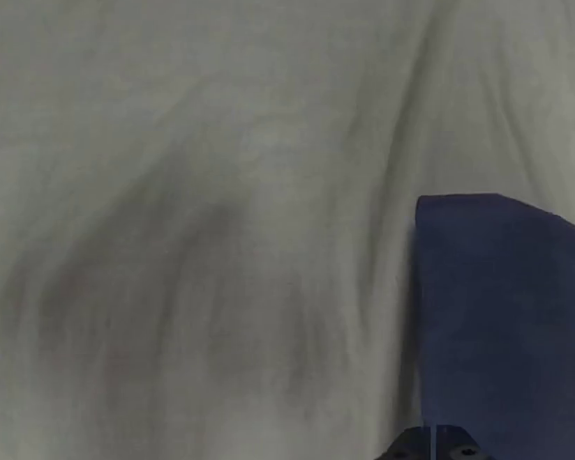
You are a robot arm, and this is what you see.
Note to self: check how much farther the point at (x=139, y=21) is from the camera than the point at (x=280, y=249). ~1.6 in
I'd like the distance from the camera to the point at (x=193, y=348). ~6.8 in
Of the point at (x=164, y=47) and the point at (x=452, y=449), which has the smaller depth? the point at (x=452, y=449)
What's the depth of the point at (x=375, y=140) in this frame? ~9.6 in
